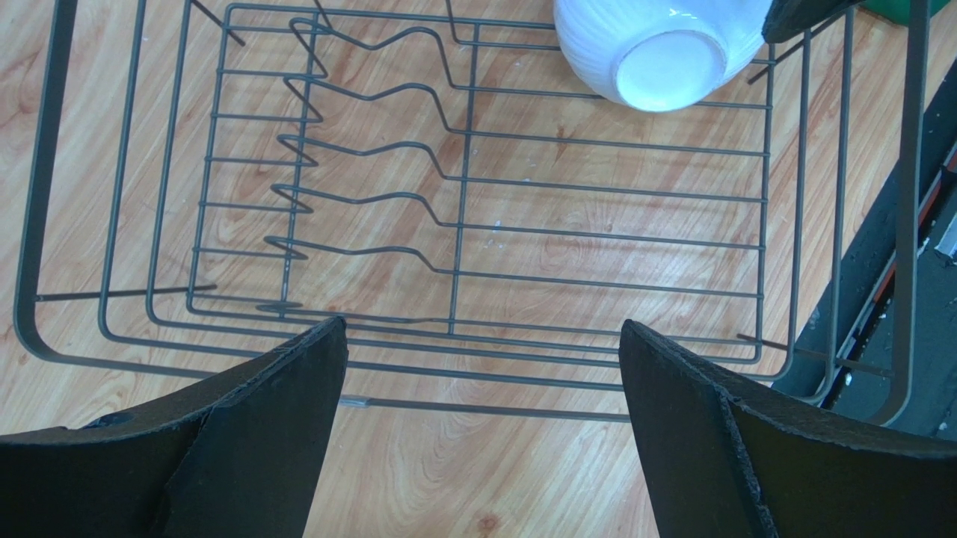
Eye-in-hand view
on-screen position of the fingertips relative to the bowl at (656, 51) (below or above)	below
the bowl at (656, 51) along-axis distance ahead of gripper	0.152 m
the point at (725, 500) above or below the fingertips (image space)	below
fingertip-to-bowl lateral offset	0.082 m to the right
